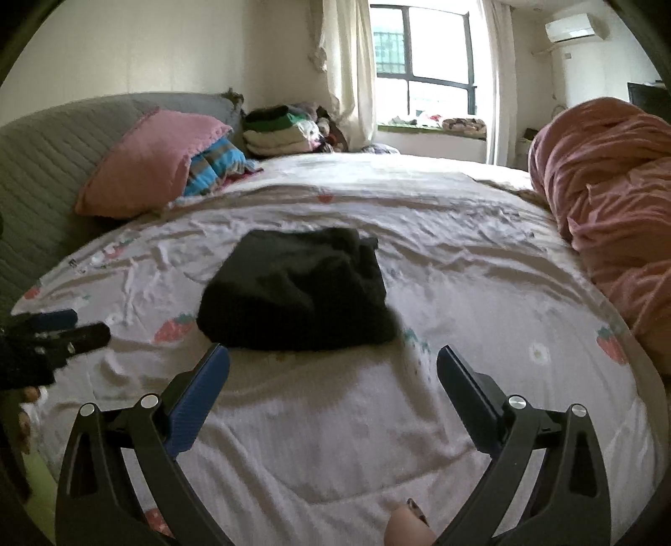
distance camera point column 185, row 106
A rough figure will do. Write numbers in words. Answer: One thousand seventy-one millimetres
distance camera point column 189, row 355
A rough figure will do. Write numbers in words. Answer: Two hundred thirty-seven millimetres
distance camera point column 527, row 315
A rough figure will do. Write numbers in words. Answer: Two hundred fifty-nine millimetres
